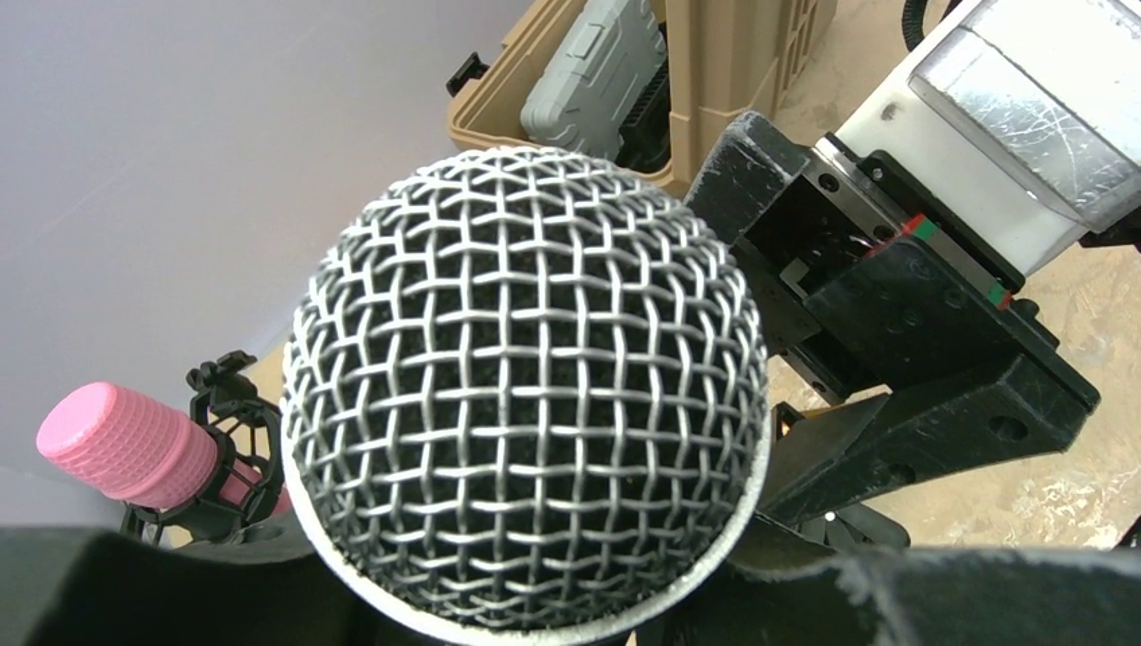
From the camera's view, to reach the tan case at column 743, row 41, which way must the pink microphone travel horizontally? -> right
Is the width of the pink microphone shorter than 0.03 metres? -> No.
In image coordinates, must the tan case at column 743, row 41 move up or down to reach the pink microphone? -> down
